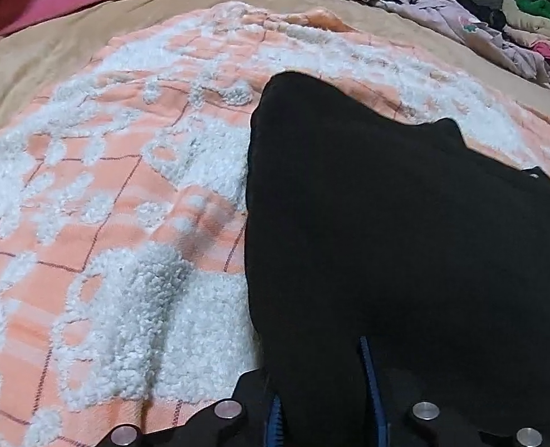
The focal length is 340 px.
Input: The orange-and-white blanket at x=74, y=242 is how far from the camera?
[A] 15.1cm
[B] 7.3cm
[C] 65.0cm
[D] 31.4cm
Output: A
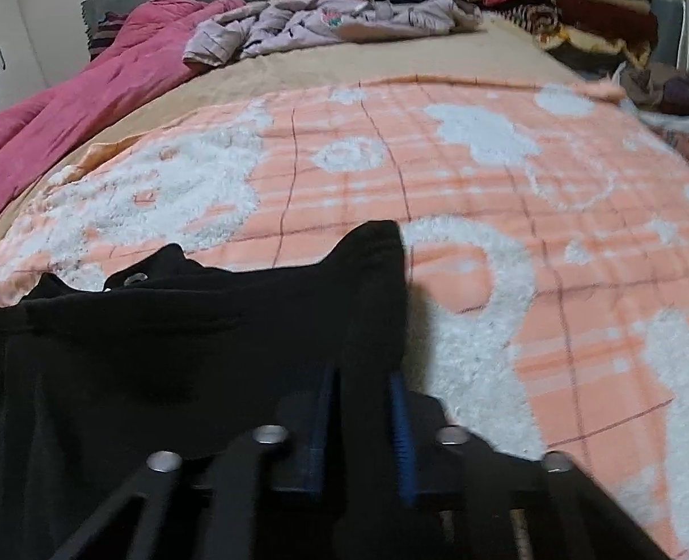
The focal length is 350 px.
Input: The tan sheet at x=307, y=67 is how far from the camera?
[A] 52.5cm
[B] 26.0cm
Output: A
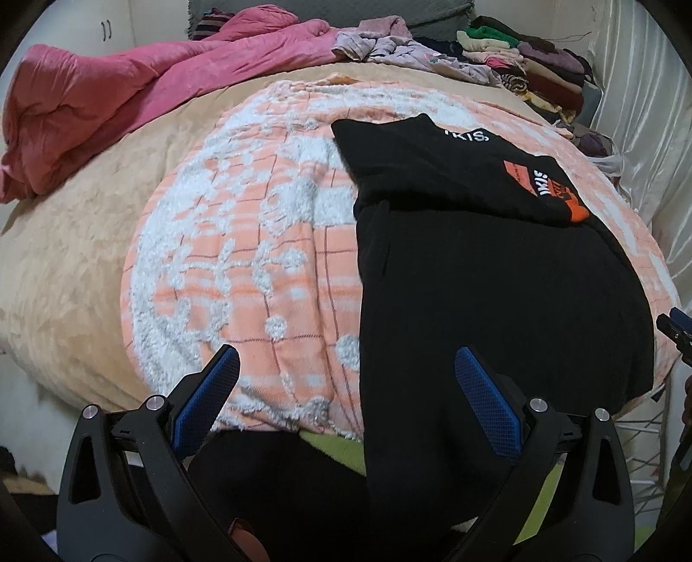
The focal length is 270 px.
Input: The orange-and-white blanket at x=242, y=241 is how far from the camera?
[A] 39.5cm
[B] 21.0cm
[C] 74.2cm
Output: B
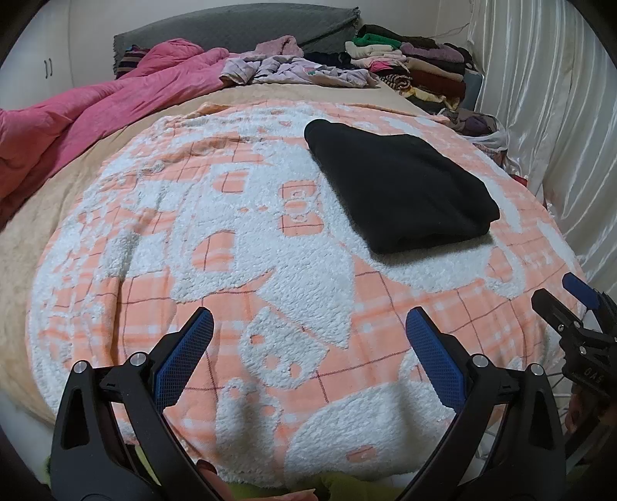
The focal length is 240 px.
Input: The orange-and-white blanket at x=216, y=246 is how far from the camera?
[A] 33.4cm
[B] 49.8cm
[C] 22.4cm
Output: C
